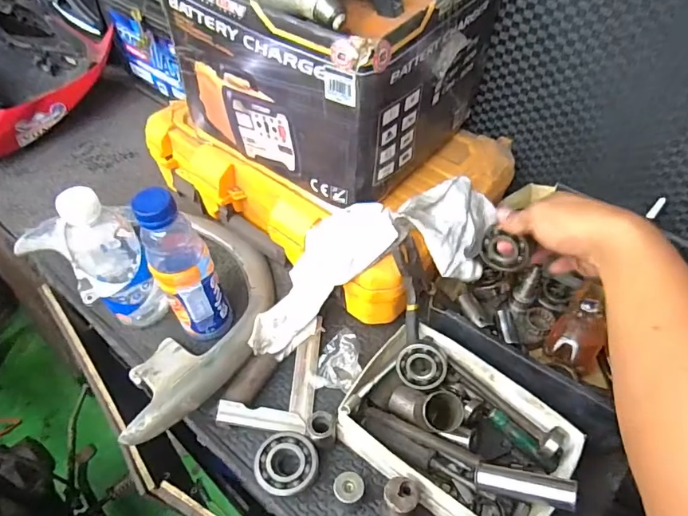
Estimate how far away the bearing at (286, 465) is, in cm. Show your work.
Opposite edges: (253, 465), (319, 465)
Actual size: about 7.1 cm
Size in pixels = 319 - 253 = 66 px
Focal length: about 480 px
Distance = focal length * actual size / size in pixels = 480 * 7.1 / 66 = 51.6 cm
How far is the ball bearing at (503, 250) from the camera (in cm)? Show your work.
Opposite edges: (482, 245), (530, 262)
Actual size: about 5.5 cm
Size in pixels = sqrt((530 - 482)^2 + (262 - 245)^2) = 51 px
Distance = focal length * actual size / size in pixels = 480 * 5.5 / 51 = 51.8 cm
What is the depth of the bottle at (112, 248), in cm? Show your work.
Opposite edges: (79, 185), (135, 326)
Actual size: about 18.1 cm
Size in pixels = sqrt((135 - 79)^2 + (326 - 185)^2) = 152 px
Distance = focal length * actual size / size in pixels = 480 * 18.1 / 152 = 57.2 cm
